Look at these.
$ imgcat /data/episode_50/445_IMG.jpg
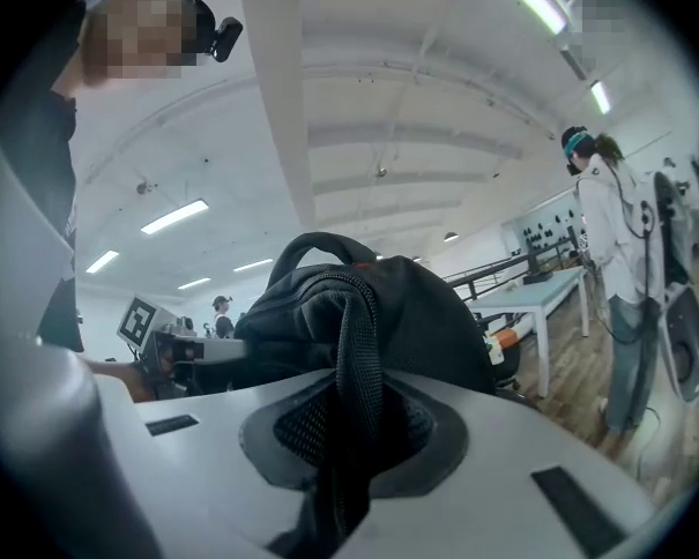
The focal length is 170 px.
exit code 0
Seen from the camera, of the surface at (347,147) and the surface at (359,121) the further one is the surface at (347,147).
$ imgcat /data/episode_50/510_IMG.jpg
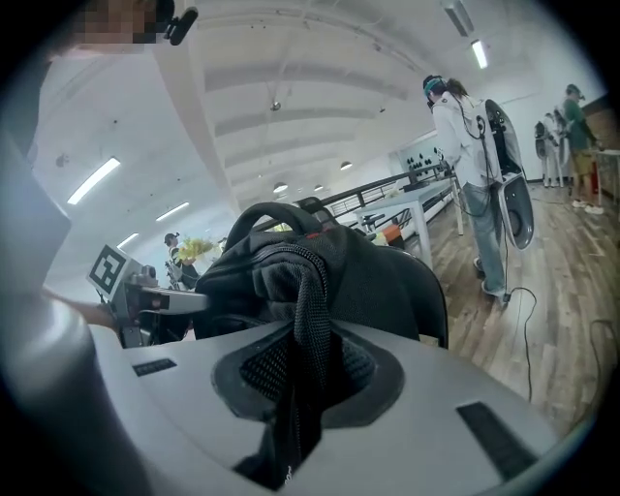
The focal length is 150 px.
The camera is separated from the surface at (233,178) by 17.2 ft.
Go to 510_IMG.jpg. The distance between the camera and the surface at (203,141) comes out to 4.0 ft.
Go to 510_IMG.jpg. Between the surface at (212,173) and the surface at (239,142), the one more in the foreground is the surface at (212,173).
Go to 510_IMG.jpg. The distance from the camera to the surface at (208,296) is 0.6 ft.
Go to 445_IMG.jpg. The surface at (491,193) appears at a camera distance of 15.3 ft.
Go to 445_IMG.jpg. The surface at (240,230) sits 14.2 ft from the camera.
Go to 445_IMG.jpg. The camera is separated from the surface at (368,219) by 18.6 ft.
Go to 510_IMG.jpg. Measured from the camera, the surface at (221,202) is 17.2 ft away.
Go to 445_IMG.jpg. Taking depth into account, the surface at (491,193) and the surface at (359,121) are 17.5 ft apart.
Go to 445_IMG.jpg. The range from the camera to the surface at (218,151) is 6.4 ft.
